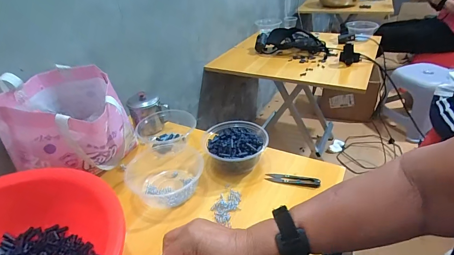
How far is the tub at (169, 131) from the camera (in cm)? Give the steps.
Edges: (135, 127), (195, 127)
Real size ≈ 14.7 cm
Size in pixels = 195 − 135 = 60 px
Focal length ≈ 280 px
Distance from the camera = focal length × real size / size in pixels = 280 × 14.7 / 60 = 68.6 cm
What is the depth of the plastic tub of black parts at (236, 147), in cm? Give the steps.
Edges: (203, 143), (268, 143)
Real size ≈ 13.6 cm
Size in pixels = 268 − 203 = 65 px
Distance from the camera = focal length × real size / size in pixels = 280 × 13.6 / 65 = 58.6 cm
